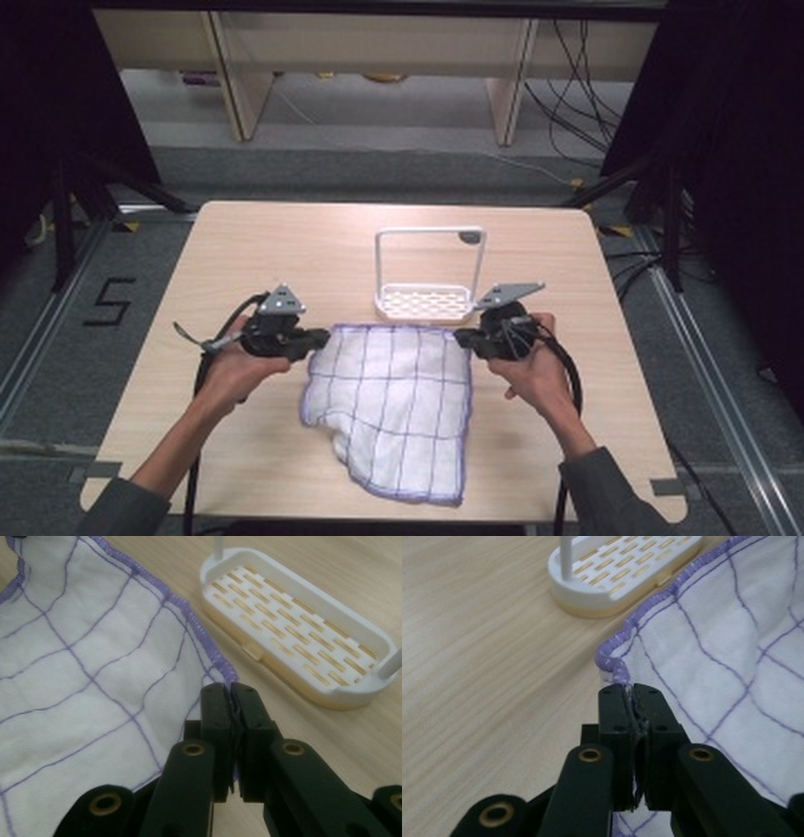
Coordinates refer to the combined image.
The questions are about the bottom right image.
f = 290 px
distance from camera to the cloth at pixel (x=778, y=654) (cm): 21.4
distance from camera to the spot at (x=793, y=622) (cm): 23.0
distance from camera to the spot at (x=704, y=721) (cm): 18.2
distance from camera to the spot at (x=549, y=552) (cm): 26.3
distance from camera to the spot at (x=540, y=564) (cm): 25.3
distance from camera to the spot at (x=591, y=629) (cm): 21.8
